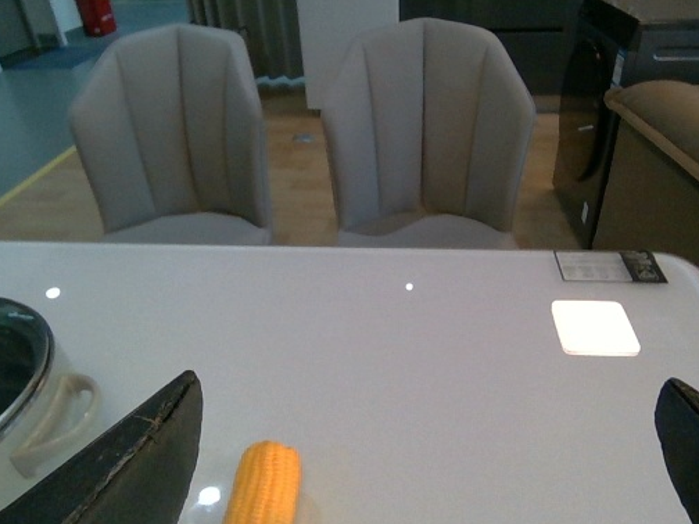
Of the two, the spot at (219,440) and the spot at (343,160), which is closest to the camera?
spot at (219,440)

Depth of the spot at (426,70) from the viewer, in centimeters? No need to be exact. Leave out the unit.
119

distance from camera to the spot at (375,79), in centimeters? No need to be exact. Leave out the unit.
120

